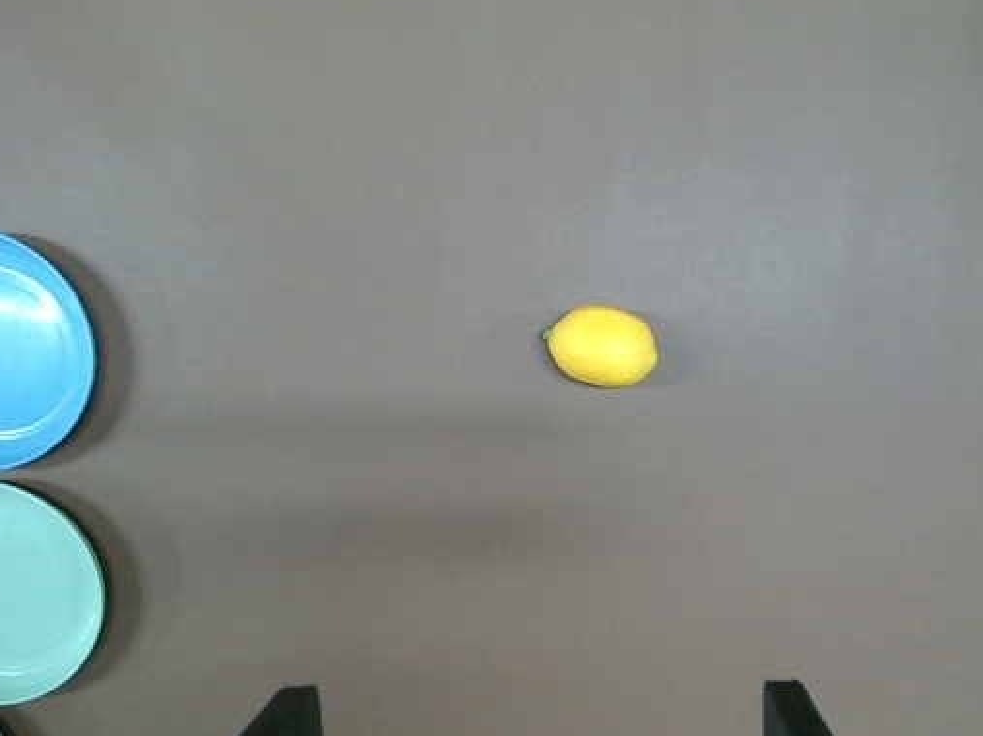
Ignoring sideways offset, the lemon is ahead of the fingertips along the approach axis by 16.6 inches.
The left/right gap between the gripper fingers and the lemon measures 0.8 inches right.
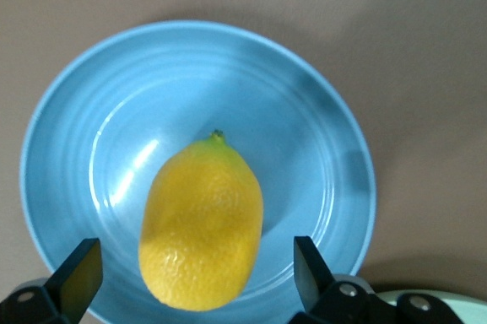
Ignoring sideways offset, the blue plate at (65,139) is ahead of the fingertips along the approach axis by 1.2 inches.
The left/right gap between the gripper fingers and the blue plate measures 3.1 inches left.
